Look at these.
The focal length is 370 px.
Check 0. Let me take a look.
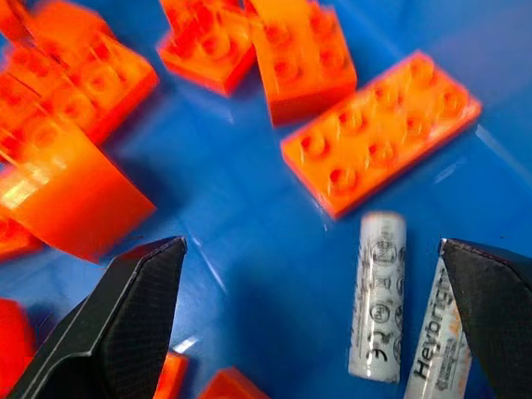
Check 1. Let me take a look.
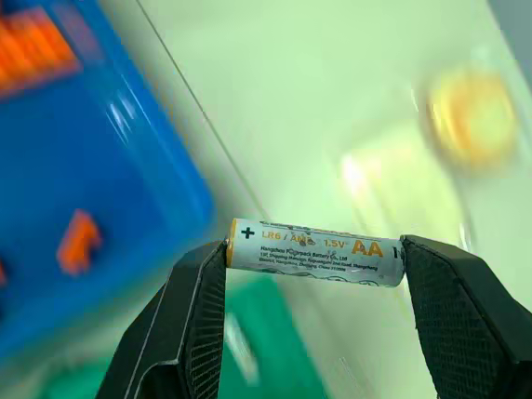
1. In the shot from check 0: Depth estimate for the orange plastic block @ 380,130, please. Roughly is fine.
12 centimetres
